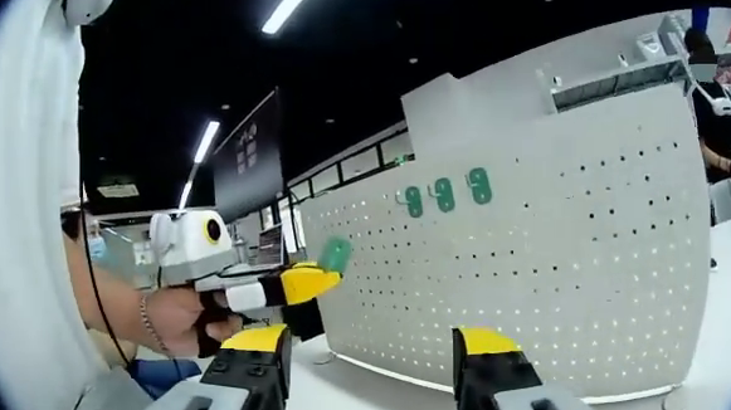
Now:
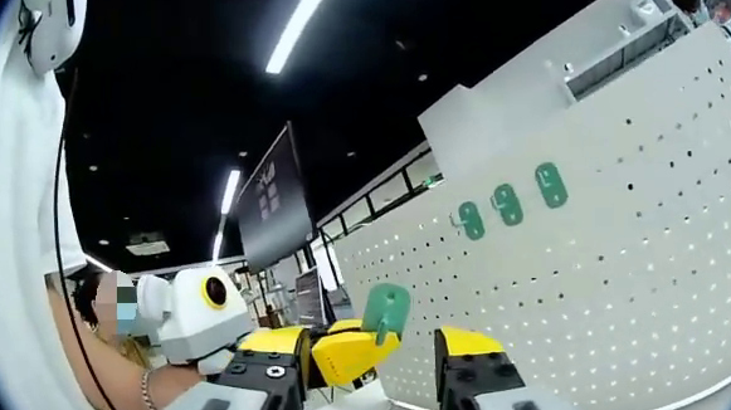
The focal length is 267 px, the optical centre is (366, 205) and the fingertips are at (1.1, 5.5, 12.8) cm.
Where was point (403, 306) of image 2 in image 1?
[346, 252]
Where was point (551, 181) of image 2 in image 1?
[479, 182]
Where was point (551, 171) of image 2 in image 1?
[481, 175]
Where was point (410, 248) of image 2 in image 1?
[364, 216]
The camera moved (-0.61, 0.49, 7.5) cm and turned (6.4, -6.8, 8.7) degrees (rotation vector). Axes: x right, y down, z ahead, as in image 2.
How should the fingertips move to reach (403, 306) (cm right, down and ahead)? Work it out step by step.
In image 1: (346, 252)
Lens distortion: too large to triangulate
Estimated depth ≈ 15.9 cm
Right of the camera ≈ 2.4 cm
Down from the camera ≈ 6.4 cm
Offset = (right, down, depth) − fingertips = (2.4, 6.4, 15.9) − (1.1, 5.5, 12.8) = (1.3, 0.9, 3.1) cm
If I closed now, would that point be between the fingertips? no
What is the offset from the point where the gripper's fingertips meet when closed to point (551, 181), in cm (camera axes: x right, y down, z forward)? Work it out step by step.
In image 1: (479, 182)
Lens distortion: too large to triangulate
Estimated depth ≈ 21.1 cm
Right of the camera ≈ 17.8 cm
Down from the camera ≈ -2.2 cm
Offset = (right, down, depth) − fingertips = (17.8, -2.2, 21.1) − (1.1, 5.5, 12.8) = (16.7, -7.7, 8.3) cm
If I closed now, would that point be between the fingertips? no
